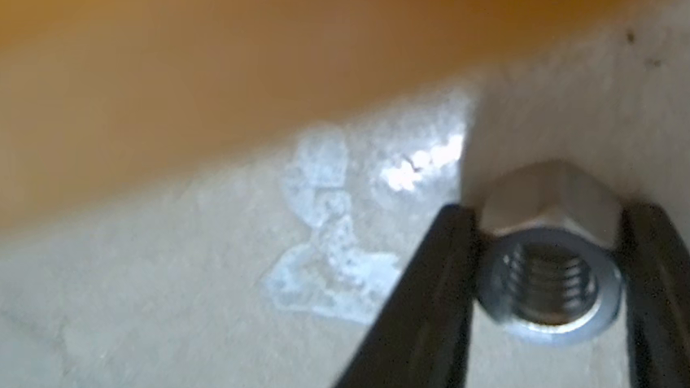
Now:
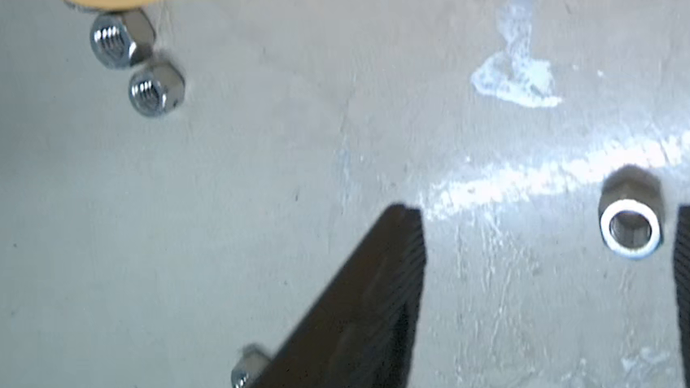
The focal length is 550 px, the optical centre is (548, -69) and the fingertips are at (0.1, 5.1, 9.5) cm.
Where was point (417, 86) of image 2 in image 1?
[172, 305]
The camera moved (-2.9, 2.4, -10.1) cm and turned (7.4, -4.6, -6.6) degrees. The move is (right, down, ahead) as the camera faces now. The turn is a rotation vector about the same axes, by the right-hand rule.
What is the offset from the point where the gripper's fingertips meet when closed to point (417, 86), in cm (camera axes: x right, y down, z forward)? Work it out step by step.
Match in image 1: (172, 305)
Lens distortion: small
Without the rotation = (172, 305) rotated by (-7.4, 4.6, 6.6) degrees = (157, 346)
Parallax in x = 157 - 417 = -260 px
Pixels from centre = 157 - 548 = -391 px
Depth = (focal length * move right - pixels from centre * move ahead) / parallax = (550 * (-2.9) - (-391) * (-10.1)) / (-260) = (-1595 - 3949.1) / (-260) = -5544.1 / (-260) = 21.3 cm
Right of the camera ~ -5.1 cm
Down from the camera ~ 5.6 cm
Offset = (right, down, depth) - fingertips = (-5.1, 5.6, 21.3) - (0.1, 5.1, 9.5) = (-5.2, 0.5, 11.8) cm
Between the fingers? no
